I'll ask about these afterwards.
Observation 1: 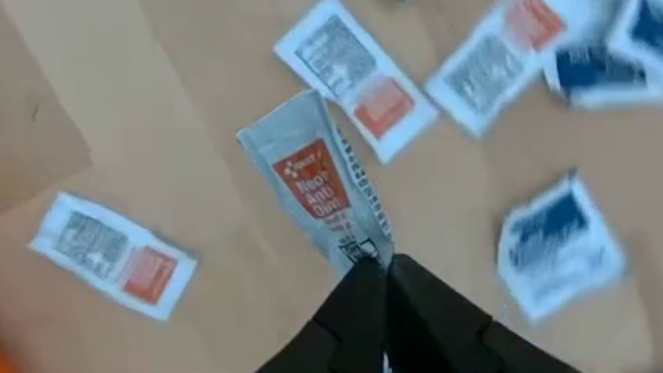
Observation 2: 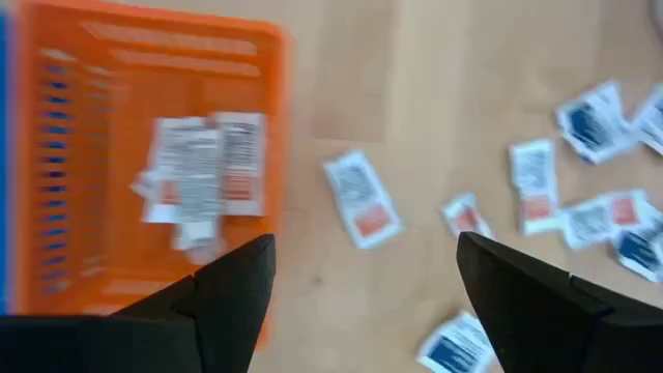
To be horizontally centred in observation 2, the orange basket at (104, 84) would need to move right.
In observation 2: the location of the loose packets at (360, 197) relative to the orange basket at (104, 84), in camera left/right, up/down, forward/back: 15 cm to the right, 6 cm down and 3 cm forward
